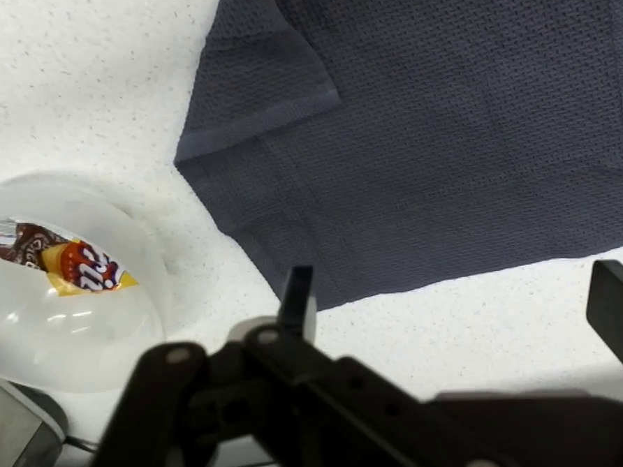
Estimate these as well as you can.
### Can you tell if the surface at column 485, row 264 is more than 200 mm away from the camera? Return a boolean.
True

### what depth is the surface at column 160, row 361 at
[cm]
10.8 cm

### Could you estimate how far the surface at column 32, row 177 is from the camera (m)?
0.445 m

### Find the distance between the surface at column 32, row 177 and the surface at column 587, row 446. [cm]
46.4 cm

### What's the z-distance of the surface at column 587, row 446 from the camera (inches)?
3.1 in

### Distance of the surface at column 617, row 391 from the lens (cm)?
55.5 cm

